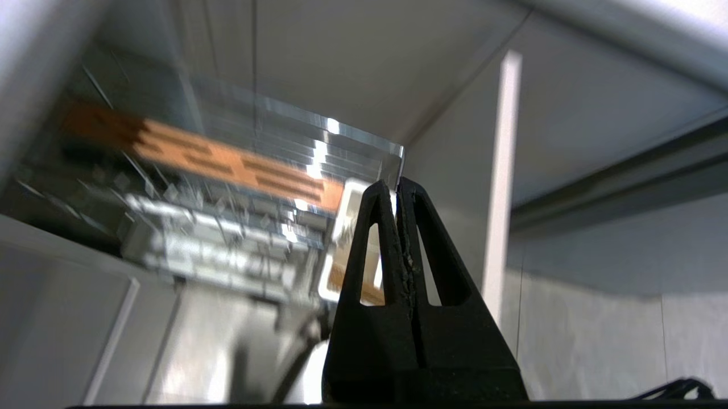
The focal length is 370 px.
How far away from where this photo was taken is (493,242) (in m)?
0.303

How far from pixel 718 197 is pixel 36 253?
902 mm

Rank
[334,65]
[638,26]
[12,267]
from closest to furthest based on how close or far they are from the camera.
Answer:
[12,267] → [638,26] → [334,65]

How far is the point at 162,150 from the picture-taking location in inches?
19.08

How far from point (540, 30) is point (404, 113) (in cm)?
25.5

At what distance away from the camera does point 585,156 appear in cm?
69.2

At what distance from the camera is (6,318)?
0.295m

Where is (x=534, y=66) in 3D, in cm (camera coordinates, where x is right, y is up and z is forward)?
(24.0, 20.0, 50.2)

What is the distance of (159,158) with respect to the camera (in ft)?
1.580

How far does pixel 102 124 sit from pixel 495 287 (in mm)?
517

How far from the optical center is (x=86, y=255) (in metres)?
0.395

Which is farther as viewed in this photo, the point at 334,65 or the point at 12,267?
the point at 334,65

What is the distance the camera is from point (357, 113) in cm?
67.0

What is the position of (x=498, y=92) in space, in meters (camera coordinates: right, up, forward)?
(0.140, 0.122, 0.373)

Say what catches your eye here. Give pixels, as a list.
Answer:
- caddy [341,227]

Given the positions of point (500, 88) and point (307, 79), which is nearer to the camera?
point (500, 88)

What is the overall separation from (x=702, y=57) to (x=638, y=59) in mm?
63

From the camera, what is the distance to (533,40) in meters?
0.462
